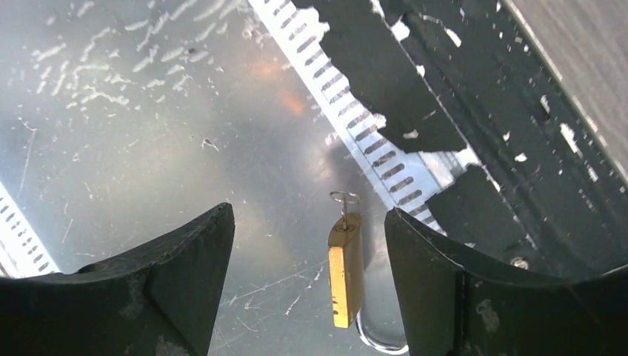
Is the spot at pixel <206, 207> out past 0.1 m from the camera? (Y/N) Y
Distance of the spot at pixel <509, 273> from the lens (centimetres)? 7.5 cm
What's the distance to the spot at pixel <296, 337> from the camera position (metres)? 0.274 m
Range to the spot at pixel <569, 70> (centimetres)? 18.9 cm
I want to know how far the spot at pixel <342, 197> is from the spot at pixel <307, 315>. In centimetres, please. 10.7 cm
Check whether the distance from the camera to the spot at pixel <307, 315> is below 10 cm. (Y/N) N
